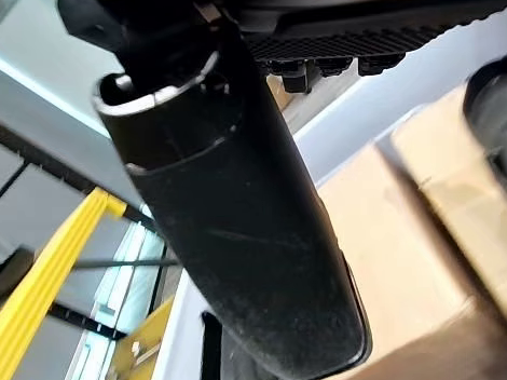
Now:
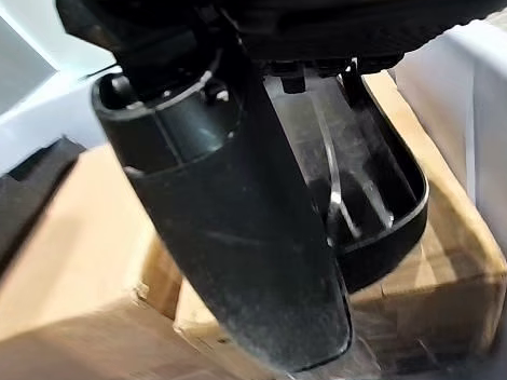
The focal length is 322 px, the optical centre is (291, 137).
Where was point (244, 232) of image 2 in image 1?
on the gripper
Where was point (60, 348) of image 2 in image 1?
[403, 371]
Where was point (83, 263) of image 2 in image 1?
[383, 297]
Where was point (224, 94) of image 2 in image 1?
moved
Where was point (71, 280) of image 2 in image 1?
[384, 312]
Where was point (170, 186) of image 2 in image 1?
on the gripper
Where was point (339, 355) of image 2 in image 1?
on the gripper
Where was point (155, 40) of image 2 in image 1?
on the gripper
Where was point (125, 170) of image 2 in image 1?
on the gripper
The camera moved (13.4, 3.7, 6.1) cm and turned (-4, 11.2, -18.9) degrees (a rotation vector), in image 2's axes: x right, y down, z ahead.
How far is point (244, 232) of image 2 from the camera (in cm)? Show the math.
Match in image 1: it moves with the camera, so can't triangulate
Depth ≈ 6.5 cm
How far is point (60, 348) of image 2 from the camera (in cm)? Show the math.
Match in image 1: (403, 371)
Lens distortion: small
With the camera's turn undone = (403, 371) rotated by (4, -11.2, 18.9) degrees = (262, 345)
Shift in x = 262 − 60 = 202 px
Pixels from centre = 262 − 291 = -29 px
Depth = (focal length × move right − pixels from centre × move ahead) / shift = (322 × 13.4 − (-29) × 6.1) / 202 = (4314.8 − (-176.9)) / 202 = 4491.7 / 202 = 22.2 cm
